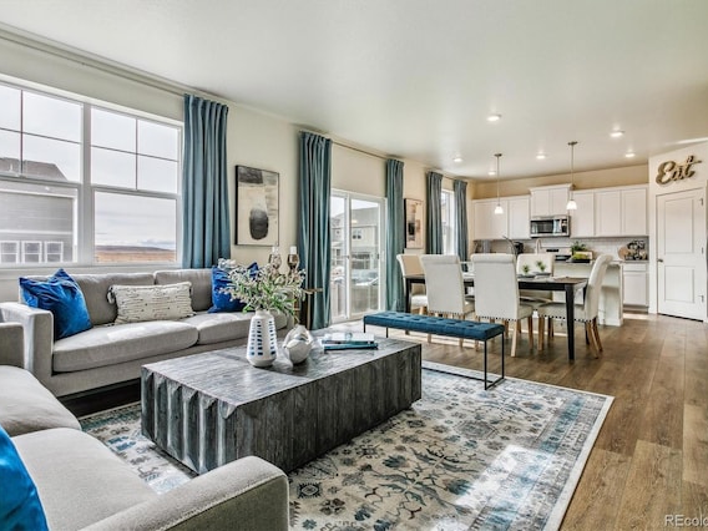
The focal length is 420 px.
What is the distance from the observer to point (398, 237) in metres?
6.80

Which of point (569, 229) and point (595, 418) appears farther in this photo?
point (569, 229)

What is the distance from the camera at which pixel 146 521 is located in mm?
709

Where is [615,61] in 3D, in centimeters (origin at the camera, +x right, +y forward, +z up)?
(217, 353, 169)

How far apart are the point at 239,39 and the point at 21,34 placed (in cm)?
157

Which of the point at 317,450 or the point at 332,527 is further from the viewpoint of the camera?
the point at 317,450

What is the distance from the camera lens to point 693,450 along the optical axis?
2193 mm

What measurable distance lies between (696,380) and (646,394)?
667mm

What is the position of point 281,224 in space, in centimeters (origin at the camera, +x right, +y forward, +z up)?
(-88, 502, 49)

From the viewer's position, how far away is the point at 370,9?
2.74 meters

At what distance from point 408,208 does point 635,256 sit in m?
4.18

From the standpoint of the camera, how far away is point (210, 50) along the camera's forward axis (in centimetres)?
329

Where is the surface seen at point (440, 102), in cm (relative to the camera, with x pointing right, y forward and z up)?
(92, 448, 173)

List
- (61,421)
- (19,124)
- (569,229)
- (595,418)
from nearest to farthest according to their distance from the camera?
(61,421)
(595,418)
(19,124)
(569,229)

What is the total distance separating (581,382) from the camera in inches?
131

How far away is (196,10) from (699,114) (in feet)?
17.7

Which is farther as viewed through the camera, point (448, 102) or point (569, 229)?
point (569, 229)

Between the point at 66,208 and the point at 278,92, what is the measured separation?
7.17ft

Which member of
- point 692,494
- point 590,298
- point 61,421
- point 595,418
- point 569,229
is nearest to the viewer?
point 61,421

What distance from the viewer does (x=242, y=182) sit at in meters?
4.54

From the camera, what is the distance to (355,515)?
1651mm

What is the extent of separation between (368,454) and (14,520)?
170cm

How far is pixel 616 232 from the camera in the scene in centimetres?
758
